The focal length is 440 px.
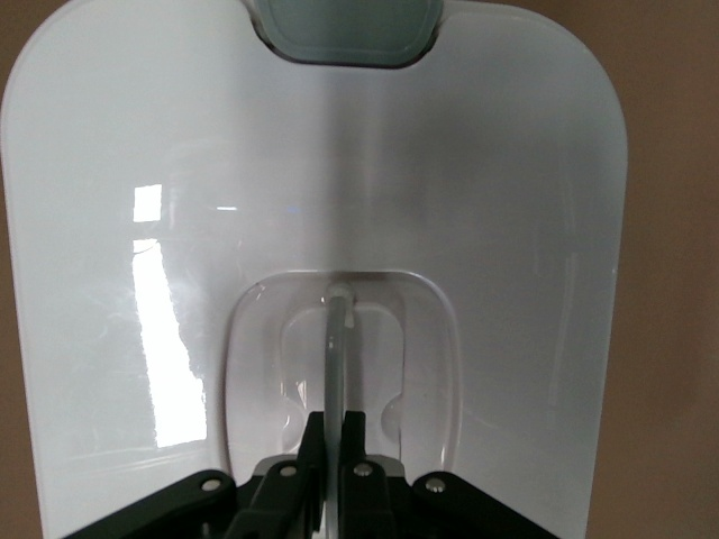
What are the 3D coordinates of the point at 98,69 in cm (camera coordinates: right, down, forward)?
(-10.4, -8.1, 16.9)

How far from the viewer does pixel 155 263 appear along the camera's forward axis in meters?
0.187

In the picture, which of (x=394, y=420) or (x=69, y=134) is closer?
(x=69, y=134)

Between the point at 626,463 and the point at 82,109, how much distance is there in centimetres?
39.4

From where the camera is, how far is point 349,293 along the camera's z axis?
193 millimetres

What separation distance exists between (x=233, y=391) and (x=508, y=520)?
0.139m

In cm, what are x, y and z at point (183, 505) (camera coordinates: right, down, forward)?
(-4.2, 5.4, 10.1)

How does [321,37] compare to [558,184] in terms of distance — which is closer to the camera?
[321,37]

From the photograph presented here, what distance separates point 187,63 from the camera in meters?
0.173

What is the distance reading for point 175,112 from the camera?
177 millimetres

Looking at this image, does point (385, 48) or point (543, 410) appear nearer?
point (385, 48)

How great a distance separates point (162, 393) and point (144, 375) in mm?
12

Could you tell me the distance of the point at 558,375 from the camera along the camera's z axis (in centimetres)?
22.1

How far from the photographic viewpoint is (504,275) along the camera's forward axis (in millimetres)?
207

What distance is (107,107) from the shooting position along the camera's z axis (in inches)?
6.79

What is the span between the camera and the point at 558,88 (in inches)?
7.60

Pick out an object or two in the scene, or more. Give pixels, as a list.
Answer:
- clear handle [334,349]

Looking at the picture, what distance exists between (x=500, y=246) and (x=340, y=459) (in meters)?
0.124
